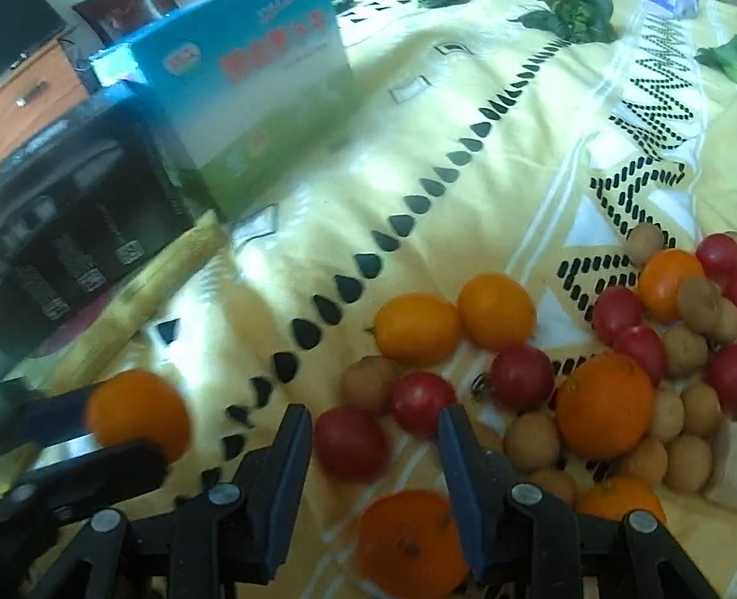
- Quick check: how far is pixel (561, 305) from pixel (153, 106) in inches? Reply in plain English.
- Measured point to point, pixel (561, 305) and pixel (153, 106) are 10 inches apart.
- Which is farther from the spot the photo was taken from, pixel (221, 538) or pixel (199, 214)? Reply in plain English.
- Between pixel (199, 214) and pixel (221, 538), the one that lies farther from the camera is pixel (199, 214).
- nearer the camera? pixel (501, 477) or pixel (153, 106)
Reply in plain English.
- Of pixel (501, 477) and pixel (153, 106), the lower depth value goes to pixel (501, 477).
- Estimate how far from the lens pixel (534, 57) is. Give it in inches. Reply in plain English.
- Looking through the camera, pixel (534, 57) is about 13 inches away.
